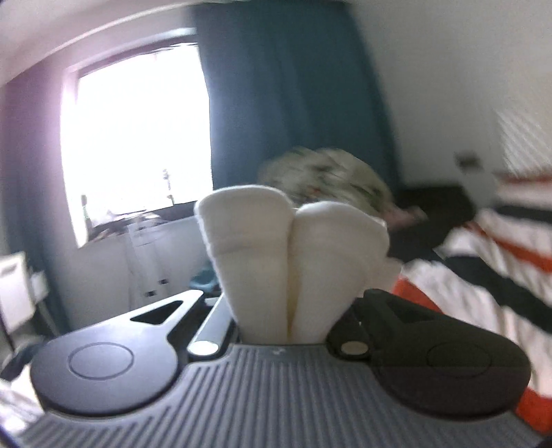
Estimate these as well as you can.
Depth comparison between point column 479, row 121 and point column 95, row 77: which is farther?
point column 95, row 77
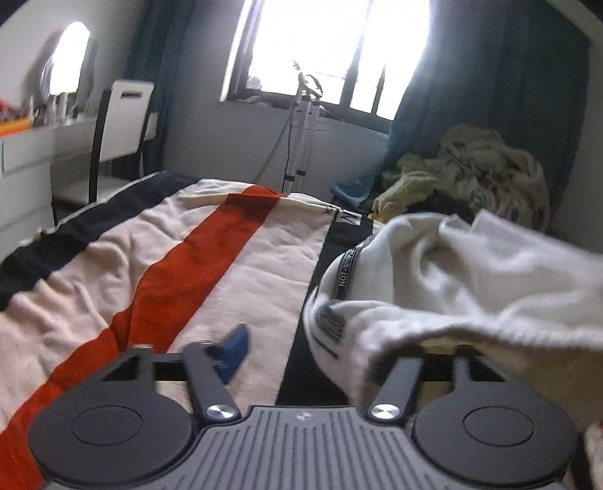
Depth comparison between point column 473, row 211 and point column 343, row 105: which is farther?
point column 343, row 105
